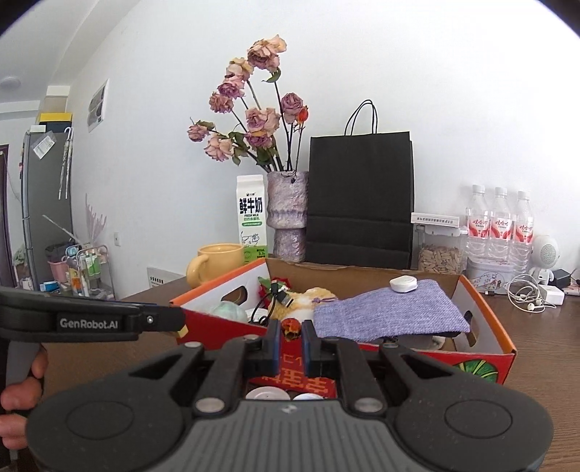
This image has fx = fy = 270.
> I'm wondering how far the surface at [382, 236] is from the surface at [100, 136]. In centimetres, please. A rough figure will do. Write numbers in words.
One hundred ninety-five centimetres
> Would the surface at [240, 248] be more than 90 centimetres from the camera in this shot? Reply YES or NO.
NO
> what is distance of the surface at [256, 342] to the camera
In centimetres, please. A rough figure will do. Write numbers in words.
Ten centimetres
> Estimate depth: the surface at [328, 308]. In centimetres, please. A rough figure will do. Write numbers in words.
Twenty-seven centimetres
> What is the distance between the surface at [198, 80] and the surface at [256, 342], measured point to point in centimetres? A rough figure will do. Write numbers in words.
One hundred seventeen centimetres
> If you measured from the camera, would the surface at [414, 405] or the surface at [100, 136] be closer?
The surface at [414, 405]
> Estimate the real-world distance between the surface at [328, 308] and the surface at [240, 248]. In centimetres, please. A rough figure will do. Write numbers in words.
Thirty centimetres
